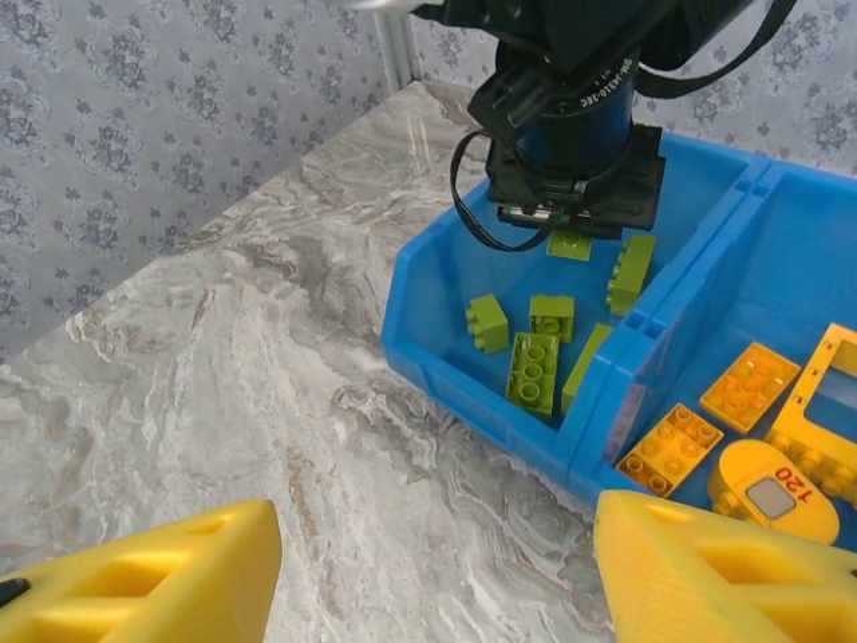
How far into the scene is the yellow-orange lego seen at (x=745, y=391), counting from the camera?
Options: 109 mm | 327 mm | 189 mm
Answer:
327 mm
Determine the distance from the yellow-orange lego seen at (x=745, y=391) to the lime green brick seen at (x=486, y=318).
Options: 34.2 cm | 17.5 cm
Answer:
17.5 cm
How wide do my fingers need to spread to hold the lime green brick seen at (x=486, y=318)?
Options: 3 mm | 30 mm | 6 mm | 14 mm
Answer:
30 mm
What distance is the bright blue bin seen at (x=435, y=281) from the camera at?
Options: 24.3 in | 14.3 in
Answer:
14.3 in
